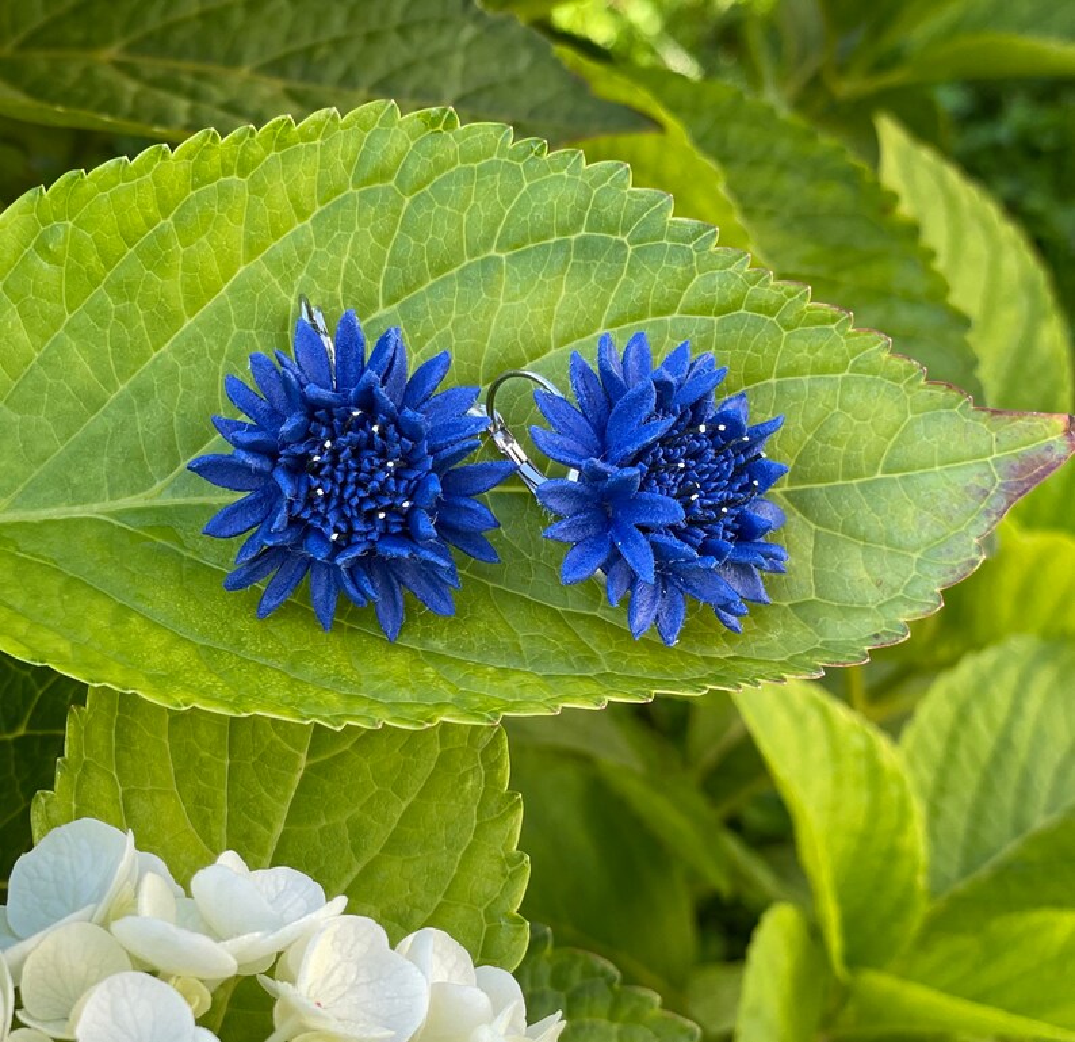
Any idea how wide the blue cornflower earring @ column 351, row 476 is?
Options: 9.2 cm | 2.9 cm | 5.2 cm | 1.7 cm
2.9 cm
From the camera, how far is the hydrangea leaf @ column 310, row 808?
Options: 13.0 cm | 20.1 cm
20.1 cm
What's the physical length of the white flower petal @ column 173, row 949?
1.1 cm
How wide does the flower center @ column 355, row 476 measure?
1.3 cm
which one closer to camera, the blue cornflower earring @ column 351, row 476 or the white flower petal @ column 173, row 949?
Options: the blue cornflower earring | the white flower petal
the white flower petal
